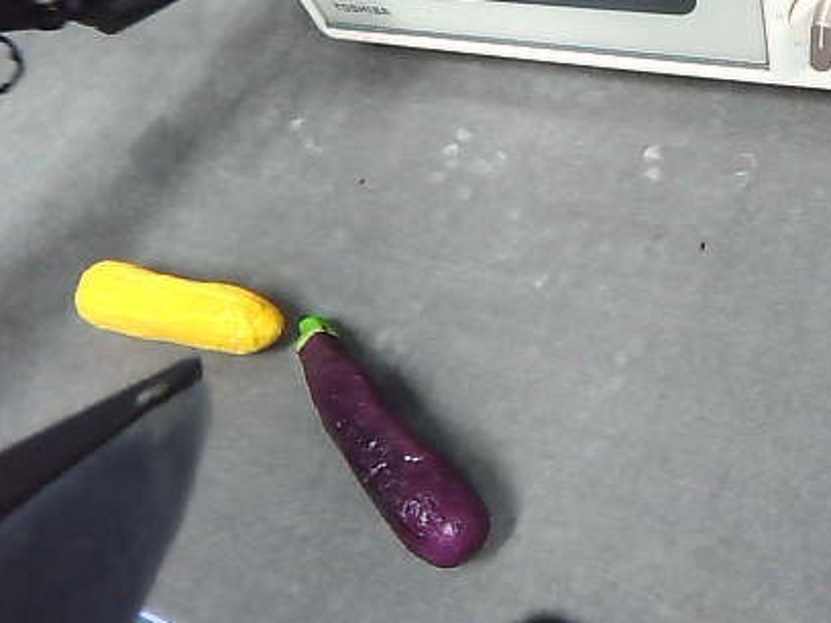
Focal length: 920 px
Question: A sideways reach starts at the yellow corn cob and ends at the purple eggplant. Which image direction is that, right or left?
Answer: right

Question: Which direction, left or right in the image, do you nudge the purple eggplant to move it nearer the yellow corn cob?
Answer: left

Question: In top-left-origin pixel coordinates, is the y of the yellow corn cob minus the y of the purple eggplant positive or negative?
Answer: negative

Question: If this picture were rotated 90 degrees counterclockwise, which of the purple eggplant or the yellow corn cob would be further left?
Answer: the yellow corn cob

